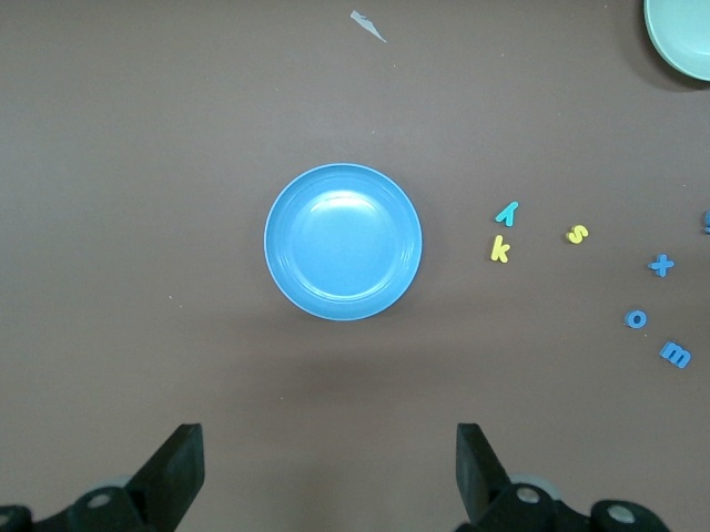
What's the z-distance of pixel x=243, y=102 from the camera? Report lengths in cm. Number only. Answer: 53.6
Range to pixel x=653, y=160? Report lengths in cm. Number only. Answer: 55.1
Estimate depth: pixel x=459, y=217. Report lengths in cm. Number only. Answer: 55.8
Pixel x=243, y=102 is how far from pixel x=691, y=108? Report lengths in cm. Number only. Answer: 56.9
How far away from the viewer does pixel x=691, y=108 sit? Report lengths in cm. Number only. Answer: 54.4
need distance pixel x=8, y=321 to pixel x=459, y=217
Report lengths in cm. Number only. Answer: 61.6
